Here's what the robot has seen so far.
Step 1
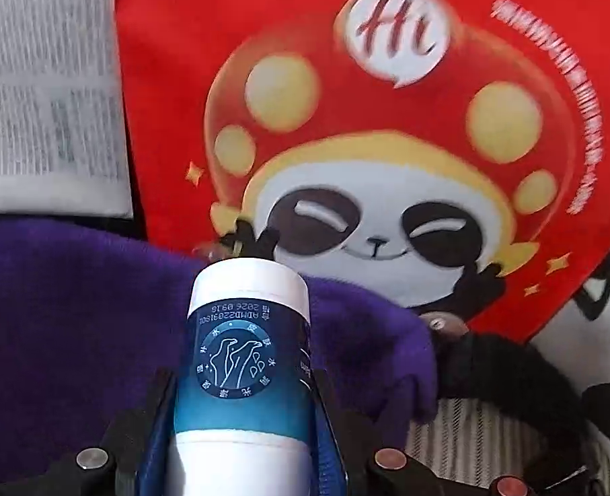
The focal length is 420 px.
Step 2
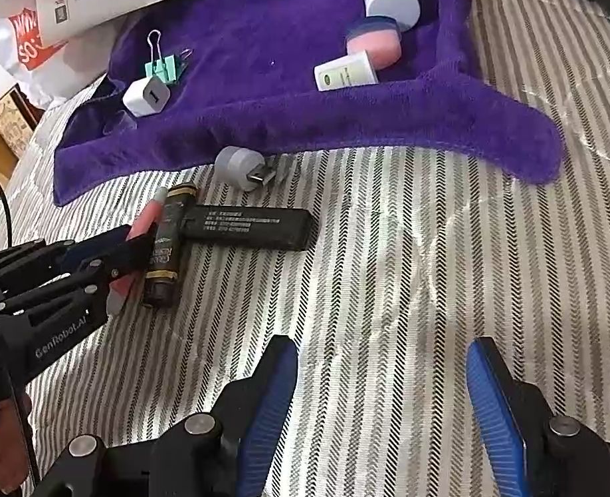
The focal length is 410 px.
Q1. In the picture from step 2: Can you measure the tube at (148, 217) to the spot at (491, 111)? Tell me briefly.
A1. Somewhere around 0.207 metres.

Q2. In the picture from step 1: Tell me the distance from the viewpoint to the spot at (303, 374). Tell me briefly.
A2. 0.097 metres from the camera.

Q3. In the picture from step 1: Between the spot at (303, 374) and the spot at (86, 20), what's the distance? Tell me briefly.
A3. ~0.152 metres

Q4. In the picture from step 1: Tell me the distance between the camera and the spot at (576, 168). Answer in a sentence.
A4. The camera is 0.133 metres from the spot at (576, 168).

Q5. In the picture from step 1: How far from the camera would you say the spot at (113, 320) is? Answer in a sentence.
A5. That's 0.196 metres.

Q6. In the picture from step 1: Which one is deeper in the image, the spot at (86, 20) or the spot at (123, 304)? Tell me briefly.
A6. Probably the spot at (123, 304).

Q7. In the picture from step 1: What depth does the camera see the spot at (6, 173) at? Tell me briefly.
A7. About 0.173 metres.

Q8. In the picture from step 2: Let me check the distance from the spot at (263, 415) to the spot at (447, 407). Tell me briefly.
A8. approx 0.088 metres

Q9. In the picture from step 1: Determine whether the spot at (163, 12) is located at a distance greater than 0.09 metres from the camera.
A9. Yes.

